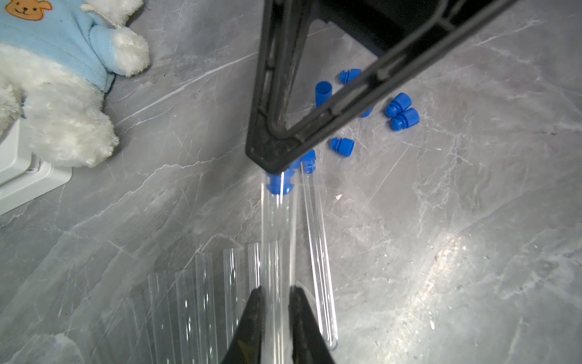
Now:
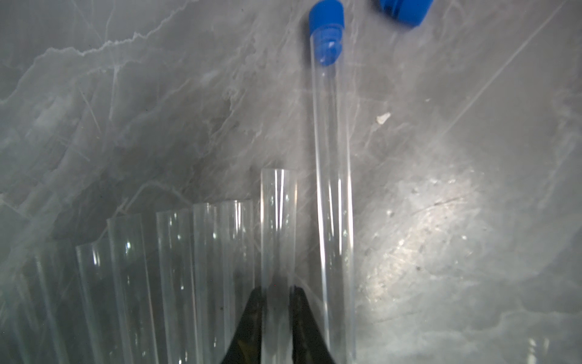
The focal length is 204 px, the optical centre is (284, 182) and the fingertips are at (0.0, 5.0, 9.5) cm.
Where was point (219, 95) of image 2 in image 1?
[256, 187]
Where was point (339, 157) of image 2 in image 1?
[318, 217]
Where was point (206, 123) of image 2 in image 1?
[249, 201]
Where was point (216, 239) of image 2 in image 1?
[255, 265]
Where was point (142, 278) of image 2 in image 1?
[209, 292]
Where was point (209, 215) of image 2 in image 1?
[251, 251]
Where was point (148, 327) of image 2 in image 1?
[212, 325]
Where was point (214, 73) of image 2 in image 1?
[254, 176]
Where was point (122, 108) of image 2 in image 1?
[203, 194]
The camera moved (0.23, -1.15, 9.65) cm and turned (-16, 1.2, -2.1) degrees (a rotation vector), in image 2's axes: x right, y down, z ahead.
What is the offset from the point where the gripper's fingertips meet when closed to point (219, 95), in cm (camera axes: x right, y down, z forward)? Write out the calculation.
In image 1: (256, 187)
Lens distortion: small, but non-square pixels can throw off triangulation
Estimated depth: about 10.8 cm
Right of the camera: about -3.5 cm
Down from the camera: about -4.3 cm
Offset = (right, down, depth) - fingertips = (-3.5, -4.3, 10.8) - (0.0, 5.0, 9.5) = (-3.5, -9.3, 1.3) cm
Between the fingers? no
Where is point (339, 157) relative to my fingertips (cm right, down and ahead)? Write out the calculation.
In image 1: (318, 217)
Lens distortion: small
Corrected for the turn = (318, 217) rotated by (16, -1.2, 2.1) degrees = (313, 161)
Disparity in x = 313 - 339 = -26 px
Pixels from centre = 313 - 284 = 29 px
Depth = (focal length * move right - pixels from centre * move ahead) / disparity = (204 * 0.23 - 29 * 9.65) / (-26) = (46.92 - 279.85) / (-26) = -232.93 / (-26) = 9.0 cm
Right of the camera = (x - centre x) * depth / focal length = (339 - 284) * 9.0 / 204 = 2.4 cm
Down from the camera = (y - centre y) * depth / focal length = (157 - 182) * 9.0 / 204 = -1.1 cm
Offset = (right, down, depth) - fingertips = (2.4, -1.1, 9.0) - (0.0, 5.0, 9.5) = (2.4, -6.1, -0.5) cm
Between the fingers? no
